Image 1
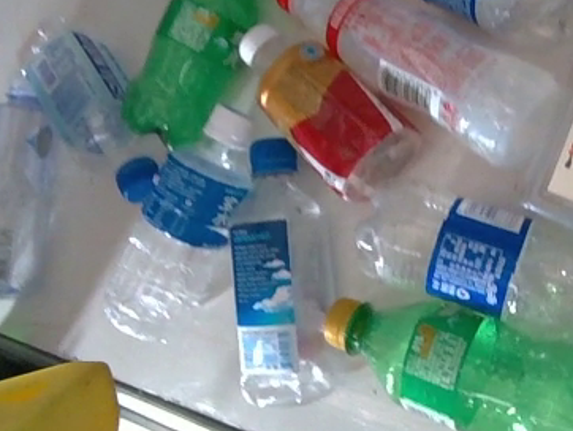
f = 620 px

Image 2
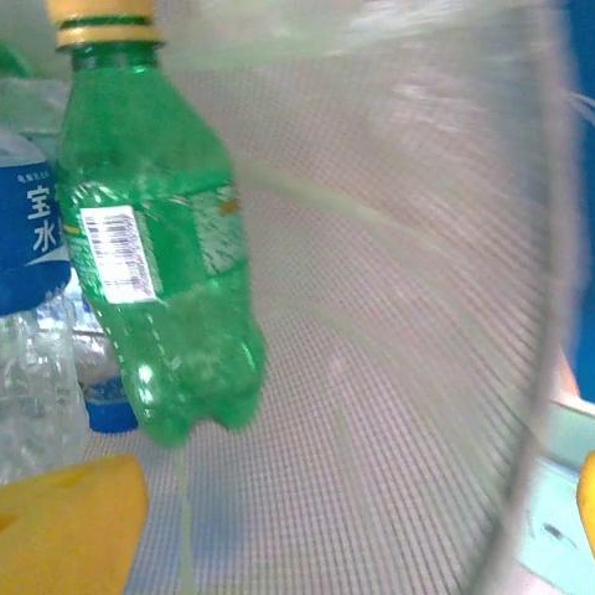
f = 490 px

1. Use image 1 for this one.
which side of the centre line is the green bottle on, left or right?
right
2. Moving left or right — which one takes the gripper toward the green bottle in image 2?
left
